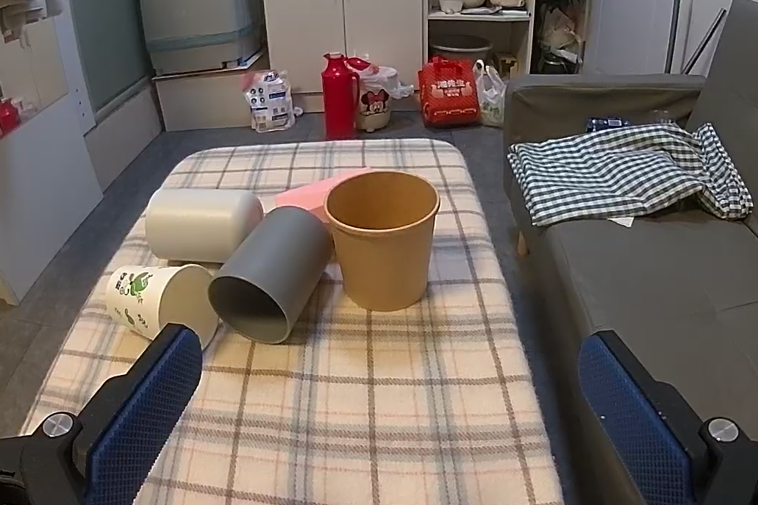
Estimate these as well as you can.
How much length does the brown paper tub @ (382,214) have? approx. 11.7 centimeters
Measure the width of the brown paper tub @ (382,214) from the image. approx. 7.6 centimeters
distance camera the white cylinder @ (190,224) approx. 38.2 centimeters
